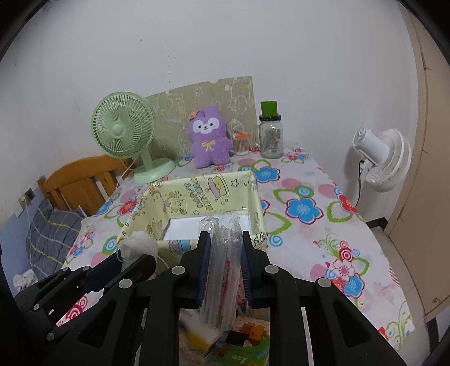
width of the purple plush (cm): 12
depth at the yellow cartoon-print fabric box (cm): 32
Distance (the purple plush at pixel 207,132, the yellow cartoon-print fabric box at pixel 214,193) (cm): 30
